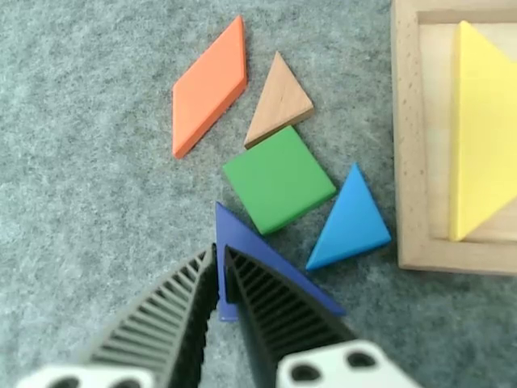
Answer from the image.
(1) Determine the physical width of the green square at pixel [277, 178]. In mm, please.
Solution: 34mm
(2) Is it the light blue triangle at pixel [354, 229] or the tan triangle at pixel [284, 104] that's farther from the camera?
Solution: the tan triangle
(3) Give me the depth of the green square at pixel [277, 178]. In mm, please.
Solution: 148mm
